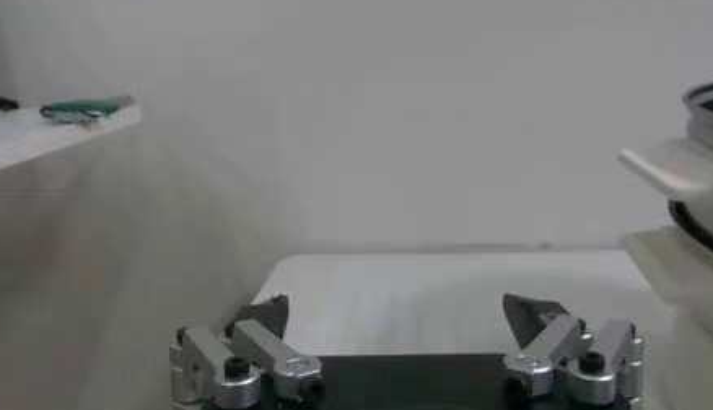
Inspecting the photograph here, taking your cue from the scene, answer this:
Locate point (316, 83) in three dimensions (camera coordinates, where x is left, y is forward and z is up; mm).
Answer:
(47, 628, 143)

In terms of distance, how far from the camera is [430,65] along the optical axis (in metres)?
0.601

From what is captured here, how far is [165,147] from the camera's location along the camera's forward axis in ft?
2.248

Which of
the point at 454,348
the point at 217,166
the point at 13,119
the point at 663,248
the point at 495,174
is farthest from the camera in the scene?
the point at 217,166

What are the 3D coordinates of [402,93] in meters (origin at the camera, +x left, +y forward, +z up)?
(-0.054, 0.616, 0.130)

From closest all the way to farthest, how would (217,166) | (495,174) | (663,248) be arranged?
(663,248), (495,174), (217,166)

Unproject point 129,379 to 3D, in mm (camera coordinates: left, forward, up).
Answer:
(336, 810, -258)

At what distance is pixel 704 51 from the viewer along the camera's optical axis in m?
0.550

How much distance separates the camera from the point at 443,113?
61.6 cm

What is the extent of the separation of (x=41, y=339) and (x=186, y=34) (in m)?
0.514

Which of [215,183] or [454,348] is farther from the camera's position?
[215,183]

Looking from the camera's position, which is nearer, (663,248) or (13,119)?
(663,248)

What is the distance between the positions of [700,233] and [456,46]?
1.181 feet

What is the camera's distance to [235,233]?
707 mm

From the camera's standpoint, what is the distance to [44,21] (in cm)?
65.8

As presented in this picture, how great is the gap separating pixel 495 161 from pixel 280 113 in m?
0.263

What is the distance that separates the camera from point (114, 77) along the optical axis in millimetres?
666

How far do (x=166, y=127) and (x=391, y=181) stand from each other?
0.291 metres

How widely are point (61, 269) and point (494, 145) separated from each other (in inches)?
24.33

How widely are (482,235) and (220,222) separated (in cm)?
33.6

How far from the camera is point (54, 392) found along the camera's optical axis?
2.758 feet

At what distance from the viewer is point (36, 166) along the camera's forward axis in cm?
72.3
